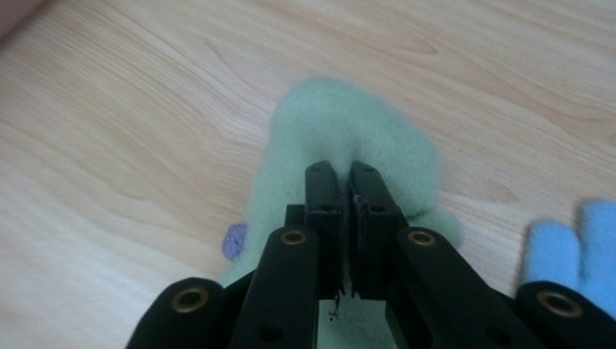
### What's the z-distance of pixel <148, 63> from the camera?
Around 18.6 centimetres.

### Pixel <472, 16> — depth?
Estimated at 19.3 centimetres.

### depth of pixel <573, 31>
It's roughly 18.7 centimetres from the lens.

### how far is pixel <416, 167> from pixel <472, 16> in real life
Somewhere around 11.6 centimetres.

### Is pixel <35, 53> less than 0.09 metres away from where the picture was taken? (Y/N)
N.

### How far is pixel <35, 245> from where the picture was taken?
About 15.2 centimetres from the camera.

